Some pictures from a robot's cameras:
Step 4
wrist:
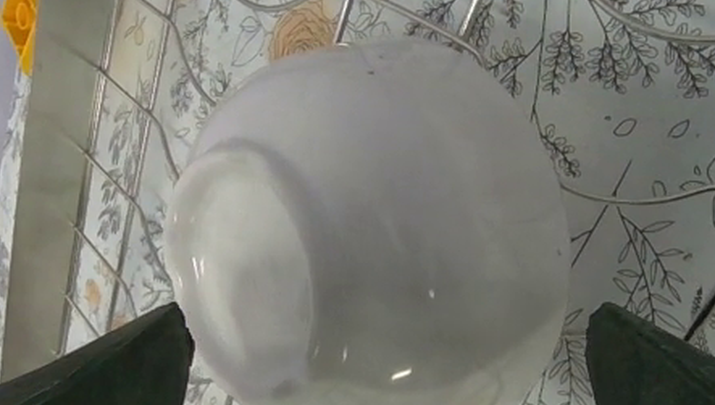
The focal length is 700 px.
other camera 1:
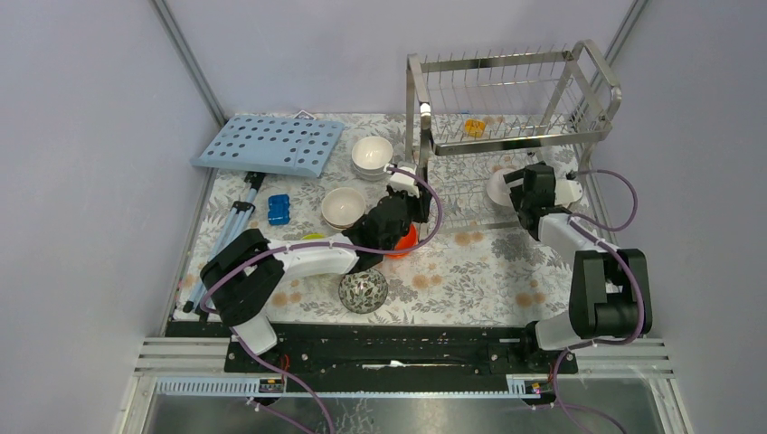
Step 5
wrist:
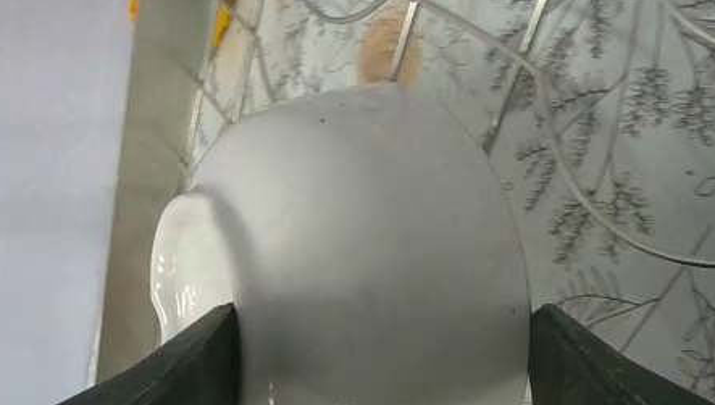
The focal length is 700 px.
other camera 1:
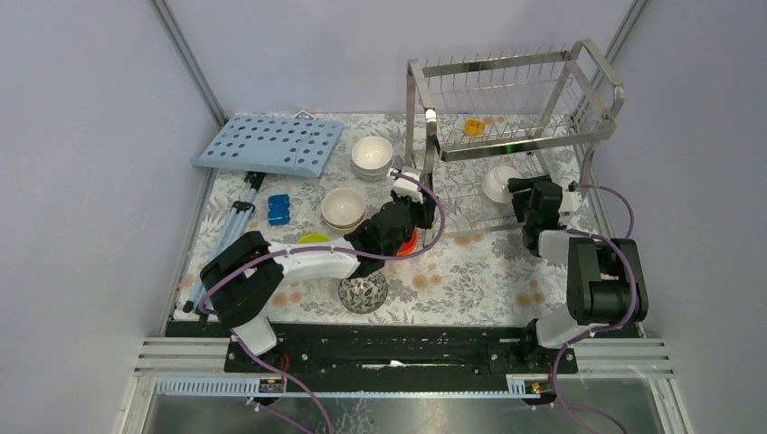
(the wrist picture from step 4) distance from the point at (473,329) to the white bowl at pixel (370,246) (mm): 29
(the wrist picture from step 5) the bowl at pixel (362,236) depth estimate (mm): 130
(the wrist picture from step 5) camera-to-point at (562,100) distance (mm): 201
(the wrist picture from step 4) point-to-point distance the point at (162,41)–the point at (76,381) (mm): 275
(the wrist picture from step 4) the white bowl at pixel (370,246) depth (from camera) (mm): 135
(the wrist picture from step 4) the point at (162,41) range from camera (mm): 350
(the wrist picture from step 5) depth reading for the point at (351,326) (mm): 128
